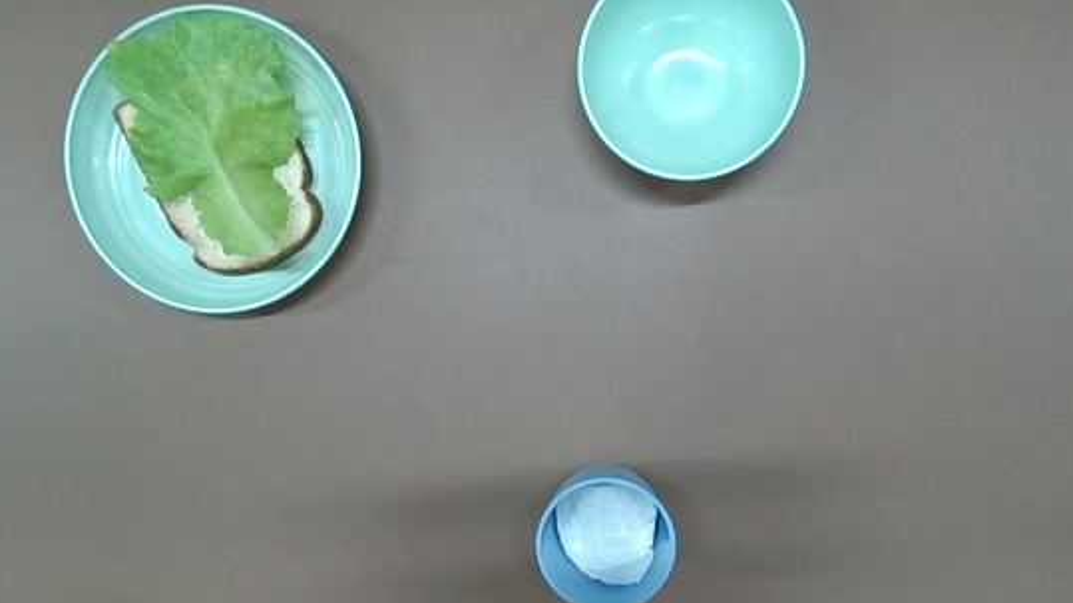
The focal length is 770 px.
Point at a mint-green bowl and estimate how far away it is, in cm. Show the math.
Location: (691, 62)
Edge pixels: (578, 65), (805, 65)
Span in pixels = 805 - 578 = 227 px
Real span ≈ 13.6 cm
Distance from the camera = focal length · real span / span in pixels = 770 · 13.6 / 227 = 46.1 cm
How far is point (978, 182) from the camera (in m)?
0.510
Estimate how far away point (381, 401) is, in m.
0.541
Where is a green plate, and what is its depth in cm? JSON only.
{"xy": [90, 201], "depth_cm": 51.6}
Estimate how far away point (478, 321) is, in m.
0.533
